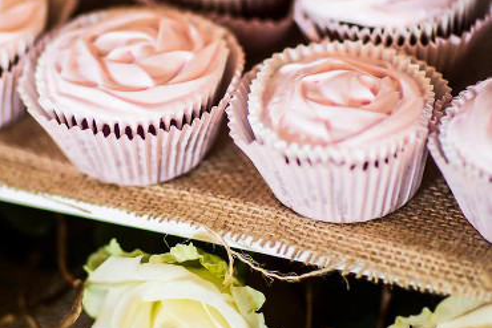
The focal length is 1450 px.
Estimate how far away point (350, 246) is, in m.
0.478
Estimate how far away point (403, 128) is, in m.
0.461
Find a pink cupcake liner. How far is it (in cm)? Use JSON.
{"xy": [339, 167], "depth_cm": 46.0}
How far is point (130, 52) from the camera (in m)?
0.502
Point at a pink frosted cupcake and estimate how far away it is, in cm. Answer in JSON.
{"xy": [134, 90], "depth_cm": 48.8}
